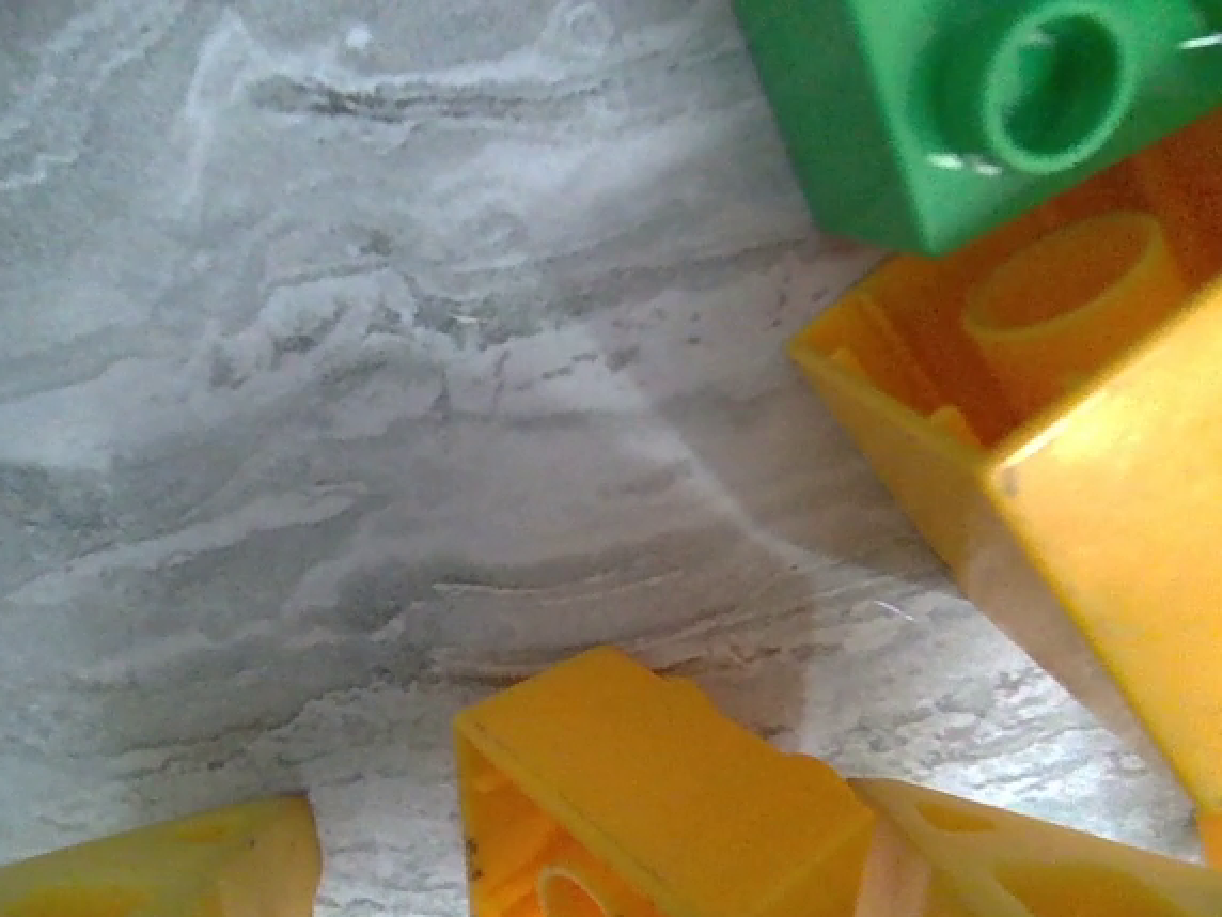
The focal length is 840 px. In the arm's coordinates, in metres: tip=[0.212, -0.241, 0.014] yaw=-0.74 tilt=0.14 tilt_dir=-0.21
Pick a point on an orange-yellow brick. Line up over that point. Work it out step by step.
Orange-yellow brick: at (654, 856)
Where the gripper would land: (569, 829)
Error right in the picture ≈ 0.003 m
Error up in the picture ≈ 0.022 m, ignoring height (the point only appears below the landing spot because of the viewpoint)
Picture right, in the arm's axes = (cos(yaw), sin(yaw)) = (cos(-0.74), sin(-0.74)) = (0.738, -0.674)
Picture up, in the arm's axes = (-sin(yaw), cos(yaw)) = (0.674, 0.738)
Move = error right × picture right + error up × picture up = 0.003 × (0.738, -0.674) + 0.022 × (0.674, 0.738) = (0.017, 0.014) m
Target = tip + move = (0.212, -0.241) + (0.017, 0.014) = (0.229, -0.227) m
Distance to move = √(0.017² + 0.014²) = 0.022 m
Lined up to begin with (within 0.02 m)? 0.022 ≥ 0.02, so no
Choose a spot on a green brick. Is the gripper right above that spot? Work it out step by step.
Green brick: at (932, 107)
Where the gripper would land: (569, 829)
Error right in the picture ≈ 0.020 m
Error up in the picture ≈ 0.071 m
Picture right, in the arm's axes = (cos(yaw), sin(yaw)) = (cos(-0.74), sin(-0.74)) = (0.738, -0.674)
Picture up, in the arm's axes = (-sin(yaw), cos(yaw)) = (0.674, 0.738)
Move = error right × picture right + error up × picture up = 0.020 × (0.738, -0.674) + 0.071 × (0.674, 0.738) = (0.063, 0.039) m
Target = tip + move = (0.212, -0.241) + (0.063, 0.039) = (0.275, -0.202) m
Distance to move = √(0.063² + 0.039²) = 0.074 m
Lined up (within 0.02 m)? 0.074 ≥ 0.02, so no
